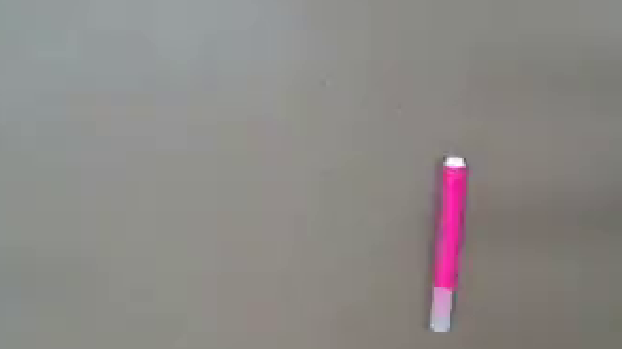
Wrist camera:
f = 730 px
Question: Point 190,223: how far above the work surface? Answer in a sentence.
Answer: Its height is 0.000 m.

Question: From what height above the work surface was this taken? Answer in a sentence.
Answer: It's 0.529 m up.

